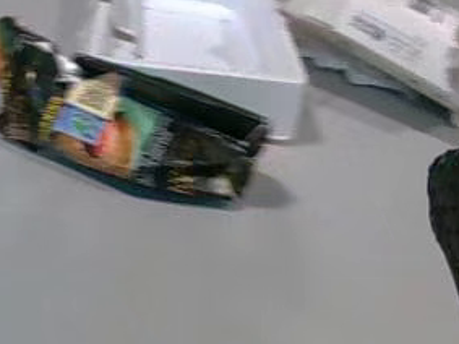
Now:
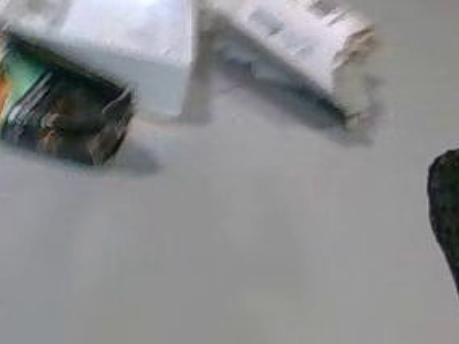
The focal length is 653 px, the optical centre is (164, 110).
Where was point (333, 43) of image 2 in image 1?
[444, 40]
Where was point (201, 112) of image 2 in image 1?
[311, 129]
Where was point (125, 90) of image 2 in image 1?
[263, 121]
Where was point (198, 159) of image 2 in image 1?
[327, 181]
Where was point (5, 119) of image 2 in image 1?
[135, 164]
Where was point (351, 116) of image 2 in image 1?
[457, 111]
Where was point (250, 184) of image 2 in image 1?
[385, 201]
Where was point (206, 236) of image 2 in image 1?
[366, 266]
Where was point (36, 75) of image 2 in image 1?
[159, 115]
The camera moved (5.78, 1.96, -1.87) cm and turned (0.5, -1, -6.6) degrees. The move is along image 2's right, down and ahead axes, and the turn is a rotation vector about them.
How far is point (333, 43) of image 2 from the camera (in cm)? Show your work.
Same point in image 1: (444, 40)
Lens distortion: small
With the camera's turn undone = (444, 40) rotated by (-0.5, 1, 6.6) degrees = (463, 79)
Parallax in x = 463 − 333 = 130 px
Pixels from centre = 463 − 164 = 299 px
Depth = (focal length × move right − pixels from centre × move ahead) ÷ parallax = (653 × 5.78 − 299 × (-1.87)) ÷ 130 = (3774.34 − (-559.13)) ÷ 130 = 4333.47 ÷ 130 = 33.3 cm
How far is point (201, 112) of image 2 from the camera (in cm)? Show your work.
Same point in image 1: (311, 129)
Lens distortion: small
With the camera's turn undone = (311, 129) rotated by (-0.5, 1, 6.6) degrees = (320, 152)
Parallax in x = 320 − 201 = 119 px
Pixels from centre = 320 − 164 = 156 px
Depth = (focal length × move right − pixels from centre × move ahead) ÷ parallax = (653 × 5.78 − 156 × (-1.87)) ÷ 119 = (3774.34 − (-291.72)) ÷ 119 = 4066.06 ÷ 119 = 34.2 cm
